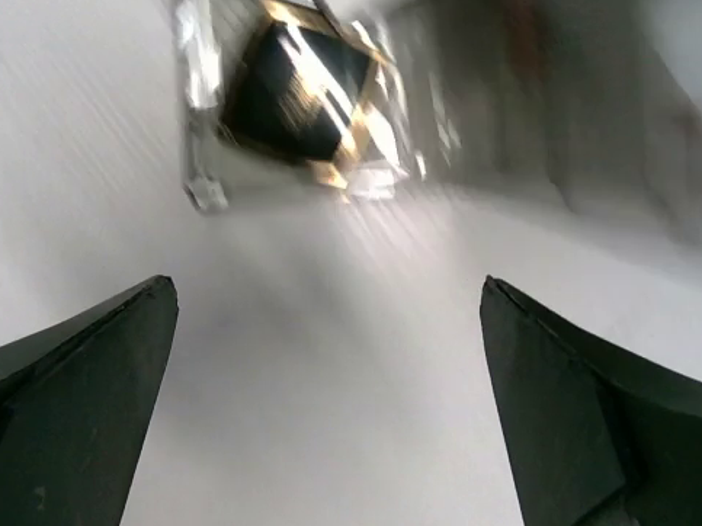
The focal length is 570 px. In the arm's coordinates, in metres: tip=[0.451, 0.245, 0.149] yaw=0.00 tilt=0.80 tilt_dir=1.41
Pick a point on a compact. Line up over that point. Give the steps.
Compact: pixel (301, 95)
Where the gripper would land: (295, 232)
Gap right in the picture ~ 0.001 m
Gap up in the picture ~ 0.063 m
Picture right, in the arm's axes = (cos(yaw), sin(yaw)) = (cos(0.00), sin(0.00)) = (1.000, 0.000)
Picture up, in the arm's axes = (-sin(yaw), cos(yaw)) = (0.000, 1.000)
Move = gap right * picture right + gap up * picture up = 0.001 * (1.000, 0.000) + 0.063 * (0.000, 1.000) = (0.001, 0.063) m
Target = tip + move = (0.451, 0.245) + (0.001, 0.063) = (0.452, 0.308) m
Length of the move = sqrt(0.001**2 + 0.063**2) = 0.063 m
Lined up before the move (within 0.02 m)? 0.063 >= 0.02, so no
